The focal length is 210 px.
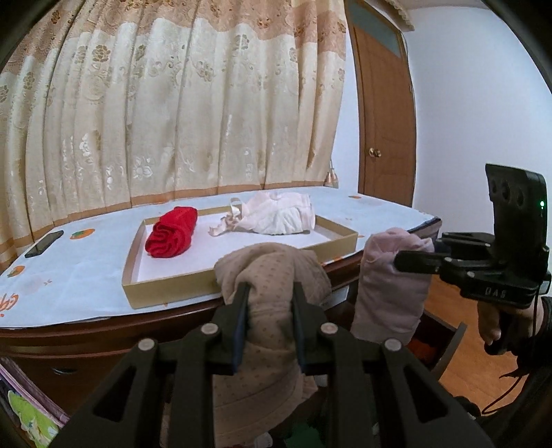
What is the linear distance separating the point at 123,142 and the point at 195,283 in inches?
23.85

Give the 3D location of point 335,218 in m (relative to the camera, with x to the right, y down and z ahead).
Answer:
(0.148, -0.040, 0.462)

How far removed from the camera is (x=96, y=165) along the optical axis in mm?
481

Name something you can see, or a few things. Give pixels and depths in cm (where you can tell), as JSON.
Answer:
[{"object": "open drawer", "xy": [449, 341]}, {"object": "red roll", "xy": [171, 236], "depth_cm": 26.7}, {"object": "rolled beige dotted underwear", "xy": [273, 269], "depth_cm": 11.2}, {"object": "wooden door", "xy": [386, 114], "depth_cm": 111.6}, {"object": "black phone", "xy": [44, 244]}, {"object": "white-covered table", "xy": [69, 276]}]

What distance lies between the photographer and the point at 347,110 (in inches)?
37.39

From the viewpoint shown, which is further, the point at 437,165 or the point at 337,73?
the point at 437,165

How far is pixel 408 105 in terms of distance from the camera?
4.050 feet

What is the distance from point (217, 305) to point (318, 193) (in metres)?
0.644

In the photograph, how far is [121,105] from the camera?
44.6 centimetres

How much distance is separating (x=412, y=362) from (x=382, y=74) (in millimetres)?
1697

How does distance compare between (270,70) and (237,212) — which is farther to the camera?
(270,70)

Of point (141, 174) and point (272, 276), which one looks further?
point (141, 174)

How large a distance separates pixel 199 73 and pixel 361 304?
0.778m

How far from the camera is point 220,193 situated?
0.753m

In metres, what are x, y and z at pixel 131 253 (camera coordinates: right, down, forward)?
(-0.185, 0.023, 0.239)

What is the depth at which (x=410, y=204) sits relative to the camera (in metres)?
1.590

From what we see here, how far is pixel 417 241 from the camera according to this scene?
148mm

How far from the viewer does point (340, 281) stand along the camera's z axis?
0.980 feet
